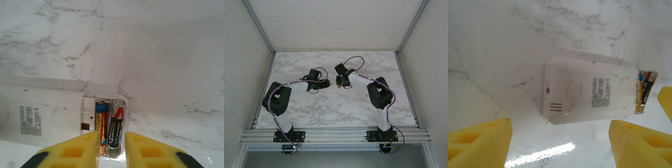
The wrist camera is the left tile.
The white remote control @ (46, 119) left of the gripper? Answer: yes
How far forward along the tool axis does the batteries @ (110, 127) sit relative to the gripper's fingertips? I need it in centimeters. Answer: approximately 1.5 cm
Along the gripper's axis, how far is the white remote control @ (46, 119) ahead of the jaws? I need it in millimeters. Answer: approximately 23 mm
